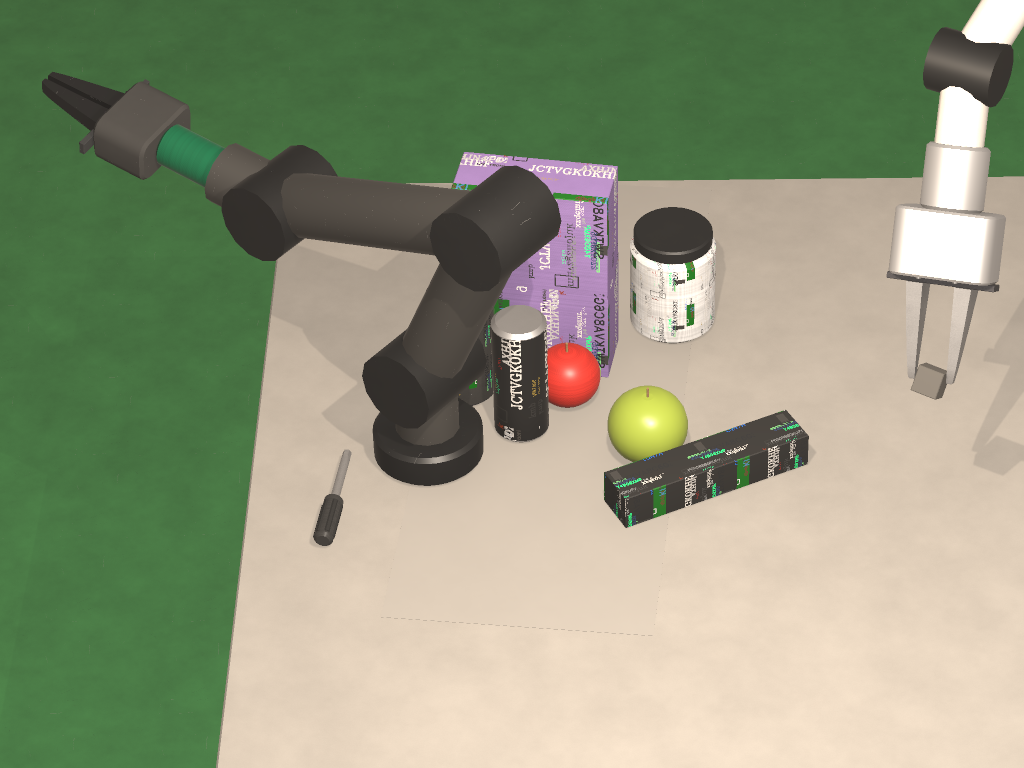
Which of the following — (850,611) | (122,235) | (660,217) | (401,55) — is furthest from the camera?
(401,55)

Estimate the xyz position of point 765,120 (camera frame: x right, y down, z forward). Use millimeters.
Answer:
(382, -397, 4860)

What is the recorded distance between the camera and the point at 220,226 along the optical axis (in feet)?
15.383

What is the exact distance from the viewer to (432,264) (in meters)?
3.340

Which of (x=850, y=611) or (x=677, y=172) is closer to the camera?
(x=850, y=611)

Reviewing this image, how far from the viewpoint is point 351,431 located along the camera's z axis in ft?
10.294

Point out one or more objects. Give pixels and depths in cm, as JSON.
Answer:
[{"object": "jar", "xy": [672, 275], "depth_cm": 316.7}, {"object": "box", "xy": [705, 468], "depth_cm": 302.5}]

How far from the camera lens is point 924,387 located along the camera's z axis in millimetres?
2916

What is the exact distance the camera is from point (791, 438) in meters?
3.055

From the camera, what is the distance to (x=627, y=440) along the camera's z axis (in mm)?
3049

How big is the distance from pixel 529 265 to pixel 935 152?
44.3 cm

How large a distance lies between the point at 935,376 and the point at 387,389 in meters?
0.512

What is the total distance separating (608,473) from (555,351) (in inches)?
6.51

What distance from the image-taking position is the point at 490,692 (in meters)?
2.858

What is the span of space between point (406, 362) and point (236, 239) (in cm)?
23.3

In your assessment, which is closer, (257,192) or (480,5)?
(257,192)

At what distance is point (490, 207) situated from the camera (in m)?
2.826

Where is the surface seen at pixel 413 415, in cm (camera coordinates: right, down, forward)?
(-9.2, 3.0, 301.9)
